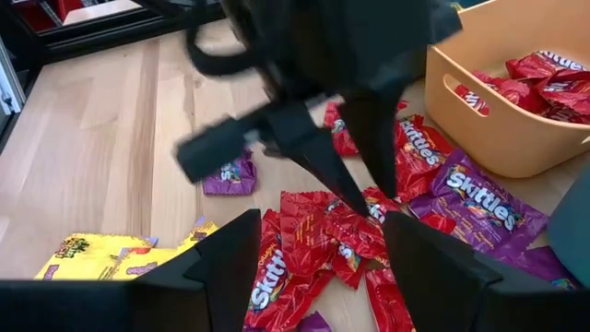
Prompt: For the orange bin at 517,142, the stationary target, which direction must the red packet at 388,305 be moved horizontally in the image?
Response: right

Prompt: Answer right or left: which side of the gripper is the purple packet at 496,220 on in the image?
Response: right

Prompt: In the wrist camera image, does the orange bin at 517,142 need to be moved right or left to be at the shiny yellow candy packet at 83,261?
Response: left

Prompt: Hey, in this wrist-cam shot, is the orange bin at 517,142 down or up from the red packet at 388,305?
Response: up

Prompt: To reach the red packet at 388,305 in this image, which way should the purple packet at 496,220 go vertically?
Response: down

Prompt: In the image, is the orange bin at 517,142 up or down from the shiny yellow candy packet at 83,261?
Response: up

